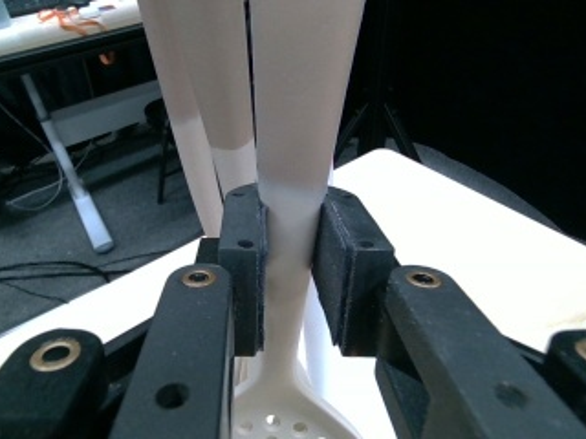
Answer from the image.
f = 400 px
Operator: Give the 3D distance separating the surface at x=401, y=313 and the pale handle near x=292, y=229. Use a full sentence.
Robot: The surface at x=401, y=313 and the pale handle near x=292, y=229 sit about 0.04 m from each other.
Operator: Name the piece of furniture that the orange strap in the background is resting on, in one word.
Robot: Desk
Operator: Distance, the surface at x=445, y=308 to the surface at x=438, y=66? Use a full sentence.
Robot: The actual distance between the surface at x=445, y=308 and the surface at x=438, y=66 is close to 1.50 m.
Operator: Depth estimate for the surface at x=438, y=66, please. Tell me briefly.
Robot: The depth at the surface at x=438, y=66 is 1.39 m.
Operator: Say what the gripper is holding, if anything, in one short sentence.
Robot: The gripper is holding a white utensil with holes in its wide end.
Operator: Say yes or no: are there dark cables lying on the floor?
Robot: Yes, on the left.
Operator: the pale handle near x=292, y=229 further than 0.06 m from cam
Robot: Yep.
